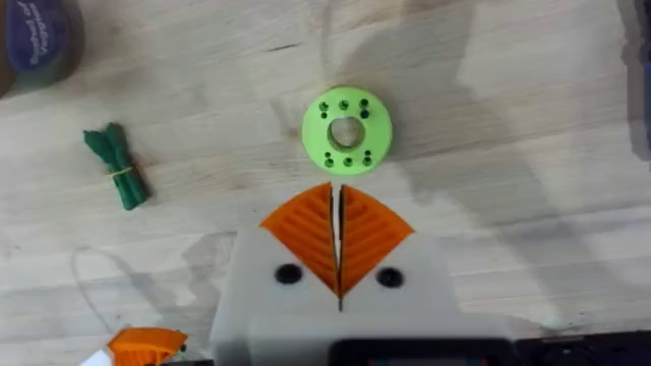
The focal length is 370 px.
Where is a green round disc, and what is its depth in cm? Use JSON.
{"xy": [347, 102], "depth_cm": 35.9}
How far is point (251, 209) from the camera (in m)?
0.430
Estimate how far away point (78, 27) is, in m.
0.385
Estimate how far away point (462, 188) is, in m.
0.387
